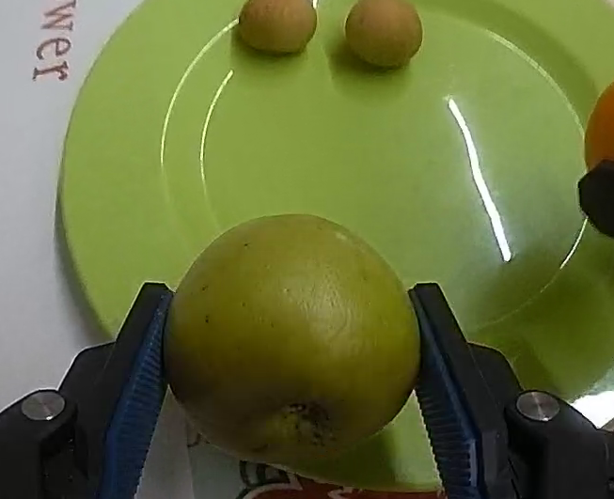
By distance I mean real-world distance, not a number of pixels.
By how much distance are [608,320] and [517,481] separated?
0.098 m

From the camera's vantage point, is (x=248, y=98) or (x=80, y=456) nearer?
(x=80, y=456)

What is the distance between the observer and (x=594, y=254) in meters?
0.167

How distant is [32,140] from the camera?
0.201m

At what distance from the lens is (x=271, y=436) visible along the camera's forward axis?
0.100 meters

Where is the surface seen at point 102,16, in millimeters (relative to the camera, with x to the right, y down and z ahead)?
(-91, -101, 229)

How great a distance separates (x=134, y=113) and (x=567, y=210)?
0.483ft

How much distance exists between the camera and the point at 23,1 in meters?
0.237

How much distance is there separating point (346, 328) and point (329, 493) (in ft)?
0.253

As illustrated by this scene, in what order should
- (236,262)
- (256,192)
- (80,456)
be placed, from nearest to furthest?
(80,456)
(236,262)
(256,192)

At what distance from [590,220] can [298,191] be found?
92 mm

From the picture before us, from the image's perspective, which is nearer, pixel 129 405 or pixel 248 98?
pixel 129 405

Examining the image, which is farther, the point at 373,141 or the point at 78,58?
the point at 78,58

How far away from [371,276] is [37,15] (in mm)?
219

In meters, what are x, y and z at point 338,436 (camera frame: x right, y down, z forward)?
(0.006, 0.034, 0.102)

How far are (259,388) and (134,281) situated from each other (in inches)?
3.06

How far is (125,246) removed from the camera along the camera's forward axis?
0.162 metres

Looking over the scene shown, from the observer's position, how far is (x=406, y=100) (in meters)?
0.197

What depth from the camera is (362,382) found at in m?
0.096

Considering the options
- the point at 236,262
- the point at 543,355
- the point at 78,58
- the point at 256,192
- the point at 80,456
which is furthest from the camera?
the point at 78,58

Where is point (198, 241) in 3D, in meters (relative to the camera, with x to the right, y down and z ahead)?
(-0.032, -0.002, 0.172)

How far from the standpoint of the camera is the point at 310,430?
10.0cm

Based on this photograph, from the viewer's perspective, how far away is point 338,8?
0.214 meters
